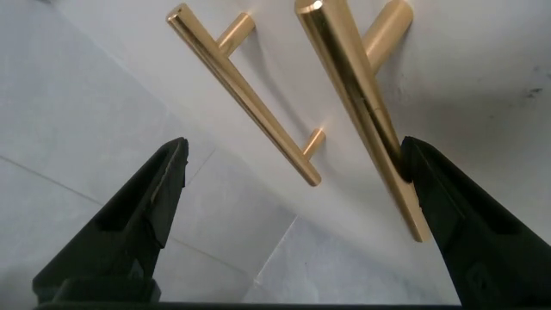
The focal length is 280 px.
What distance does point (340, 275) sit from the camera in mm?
728

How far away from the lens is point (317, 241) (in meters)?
0.809

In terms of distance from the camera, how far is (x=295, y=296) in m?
0.770

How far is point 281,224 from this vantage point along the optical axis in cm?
79.2

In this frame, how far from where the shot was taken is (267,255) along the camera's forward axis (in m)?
0.812

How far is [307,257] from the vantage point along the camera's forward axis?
80.5 cm

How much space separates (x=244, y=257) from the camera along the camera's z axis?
0.742 m
